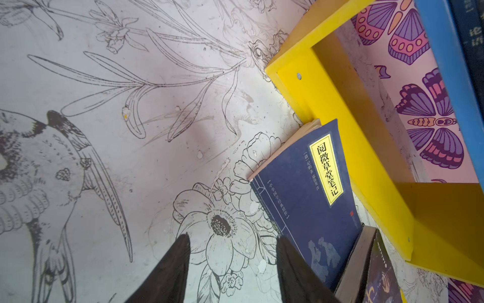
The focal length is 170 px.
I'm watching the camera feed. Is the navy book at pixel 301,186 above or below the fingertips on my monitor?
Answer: Above.
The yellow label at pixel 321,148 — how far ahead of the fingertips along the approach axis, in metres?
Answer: 0.130 metres.
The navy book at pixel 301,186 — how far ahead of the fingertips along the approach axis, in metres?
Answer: 0.107 metres.
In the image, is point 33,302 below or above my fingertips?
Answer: Below.
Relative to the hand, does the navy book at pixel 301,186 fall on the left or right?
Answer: Right.
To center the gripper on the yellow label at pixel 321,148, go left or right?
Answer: Right.
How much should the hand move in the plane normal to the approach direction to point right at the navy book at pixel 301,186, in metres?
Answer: 0.088 metres to the right; 0.047 metres down.
